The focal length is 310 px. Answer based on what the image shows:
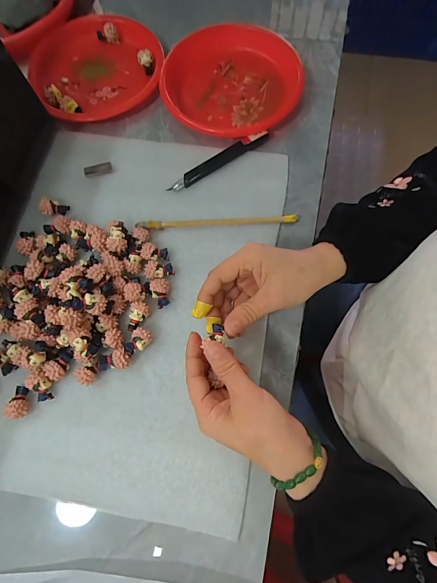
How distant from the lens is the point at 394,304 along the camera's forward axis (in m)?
0.274

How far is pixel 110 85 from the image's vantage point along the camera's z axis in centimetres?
44.0

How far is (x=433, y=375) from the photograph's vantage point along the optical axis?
0.223m

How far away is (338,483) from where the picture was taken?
222mm

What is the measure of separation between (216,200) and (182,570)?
1.181 ft

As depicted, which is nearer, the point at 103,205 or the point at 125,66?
the point at 103,205

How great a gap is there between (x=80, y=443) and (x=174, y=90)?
1.380 feet

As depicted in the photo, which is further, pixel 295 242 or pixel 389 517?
pixel 295 242

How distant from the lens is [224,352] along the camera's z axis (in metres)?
0.255

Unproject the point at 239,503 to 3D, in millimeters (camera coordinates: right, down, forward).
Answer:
(18, 189, 280)

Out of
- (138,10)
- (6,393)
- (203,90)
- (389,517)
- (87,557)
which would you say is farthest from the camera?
(138,10)

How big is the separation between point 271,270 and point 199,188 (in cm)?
16.0

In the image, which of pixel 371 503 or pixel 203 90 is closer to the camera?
pixel 371 503

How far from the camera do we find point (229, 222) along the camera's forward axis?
35.6cm

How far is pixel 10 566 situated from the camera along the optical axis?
27.5cm

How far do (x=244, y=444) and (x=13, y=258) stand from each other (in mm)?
328

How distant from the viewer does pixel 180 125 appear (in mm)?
409

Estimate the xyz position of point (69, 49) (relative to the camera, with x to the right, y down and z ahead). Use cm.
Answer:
(-21.5, -34.8, 45.3)

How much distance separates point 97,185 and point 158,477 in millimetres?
327

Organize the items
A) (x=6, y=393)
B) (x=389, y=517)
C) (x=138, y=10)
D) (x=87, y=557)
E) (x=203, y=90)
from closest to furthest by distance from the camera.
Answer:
(x=389, y=517) → (x=87, y=557) → (x=6, y=393) → (x=203, y=90) → (x=138, y=10)

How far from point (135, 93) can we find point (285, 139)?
214 mm

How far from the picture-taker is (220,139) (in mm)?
387

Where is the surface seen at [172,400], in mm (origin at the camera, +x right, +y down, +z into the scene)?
(-45, 107, 309)
